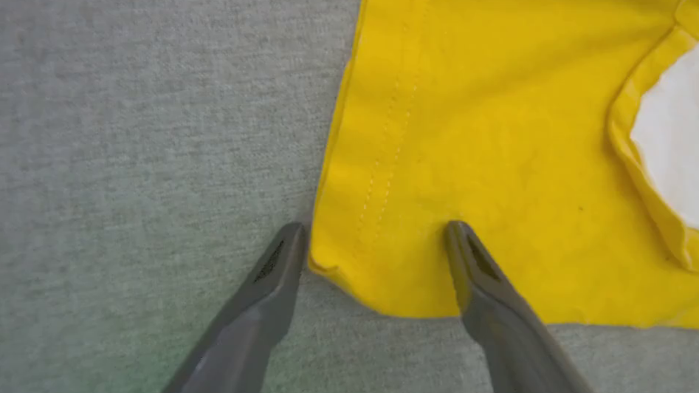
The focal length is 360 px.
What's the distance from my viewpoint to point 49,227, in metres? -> 0.086
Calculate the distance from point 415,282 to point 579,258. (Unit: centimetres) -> 5.1
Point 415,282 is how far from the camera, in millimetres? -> 96
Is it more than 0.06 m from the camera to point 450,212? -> Yes.
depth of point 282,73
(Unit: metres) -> 0.099
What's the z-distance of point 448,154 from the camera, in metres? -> 0.101
